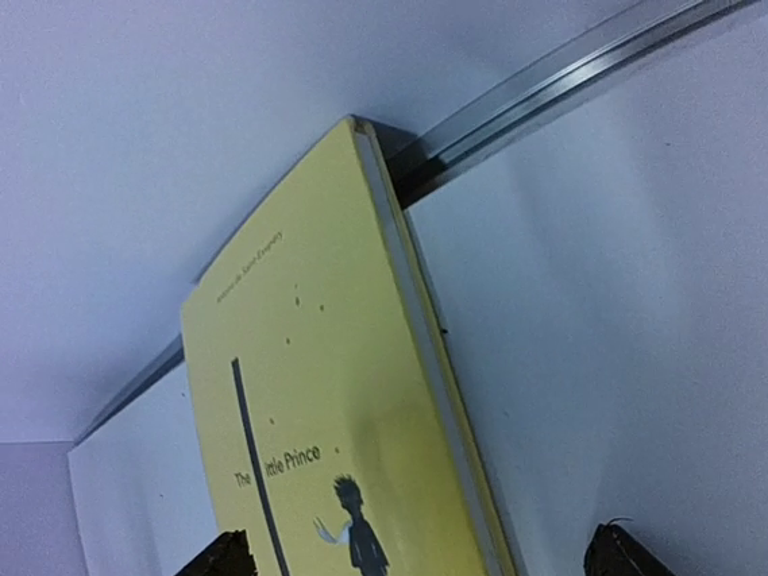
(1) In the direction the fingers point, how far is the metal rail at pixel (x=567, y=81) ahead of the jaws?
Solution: 7.4cm.
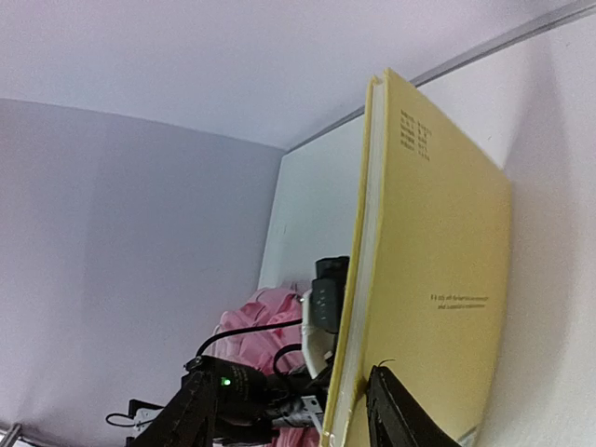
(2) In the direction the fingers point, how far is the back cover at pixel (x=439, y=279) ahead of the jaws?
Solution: 4.2cm.
